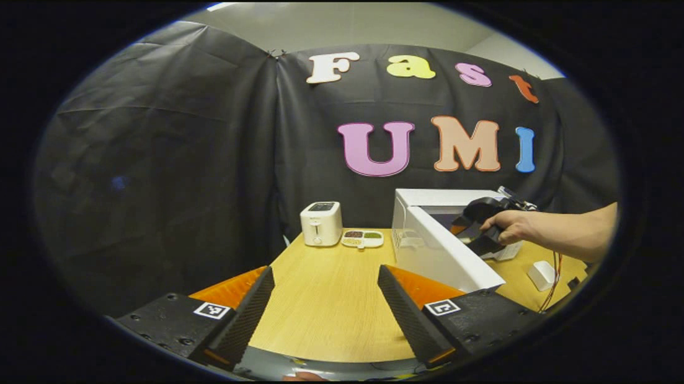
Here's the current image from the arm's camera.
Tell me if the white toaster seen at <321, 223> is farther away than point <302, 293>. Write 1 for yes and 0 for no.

1

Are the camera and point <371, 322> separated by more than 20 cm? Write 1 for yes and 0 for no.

1

